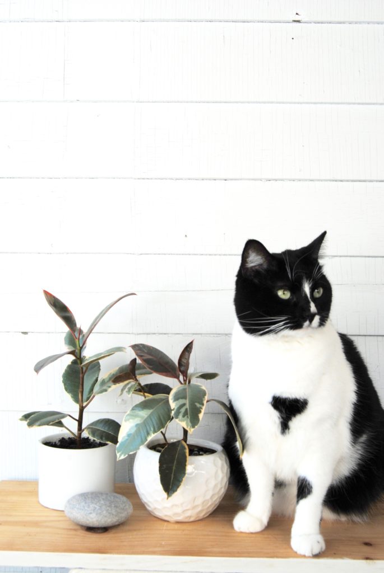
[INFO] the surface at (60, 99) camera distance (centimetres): 116.9
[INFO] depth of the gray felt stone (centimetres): 94.6
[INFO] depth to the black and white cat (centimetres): 95.1
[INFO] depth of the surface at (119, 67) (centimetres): 116.7
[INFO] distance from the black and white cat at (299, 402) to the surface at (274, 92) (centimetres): 47.1
